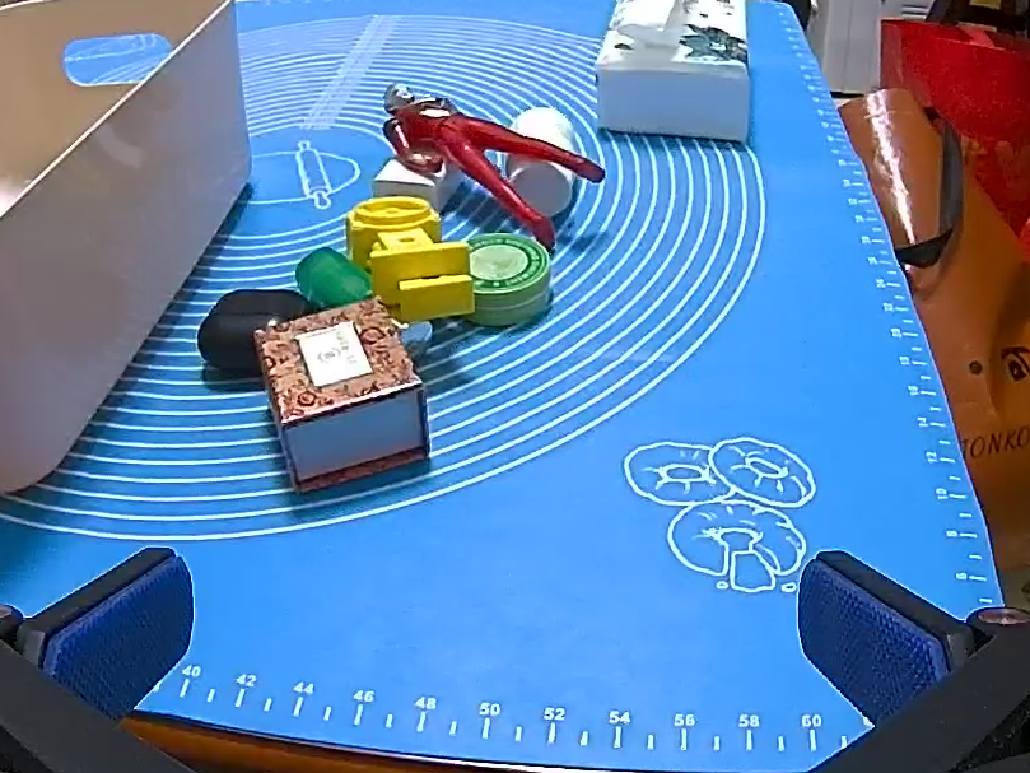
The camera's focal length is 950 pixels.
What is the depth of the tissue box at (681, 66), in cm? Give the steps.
True size ~ 8.9 cm
Edge pixels: (597, 66), (747, 66)
Size in the image = 747 - 597 = 150 px
Depth = focal length * true size / size in the image = 950 * 8.9 / 150 = 56.4 cm
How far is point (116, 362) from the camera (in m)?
0.391
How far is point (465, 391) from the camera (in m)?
0.393
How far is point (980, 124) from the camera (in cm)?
108.7
